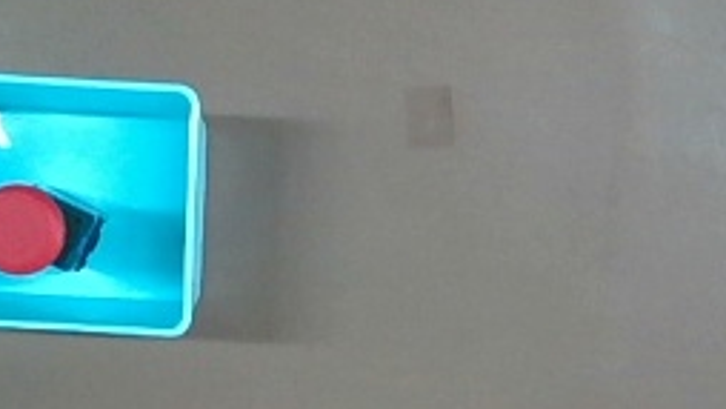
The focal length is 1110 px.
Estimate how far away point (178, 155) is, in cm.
54.4
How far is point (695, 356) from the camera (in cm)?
56.7
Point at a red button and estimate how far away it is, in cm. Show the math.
Position in the image: (21, 230)
Edge pixels: (20, 184), (20, 273)
Size in pixels = 273 - 184 = 89 px
Real size ≈ 3.7 cm
Distance = focal length × real size / size in pixels = 1110 × 3.7 / 89 = 46.1 cm
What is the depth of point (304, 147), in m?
0.547
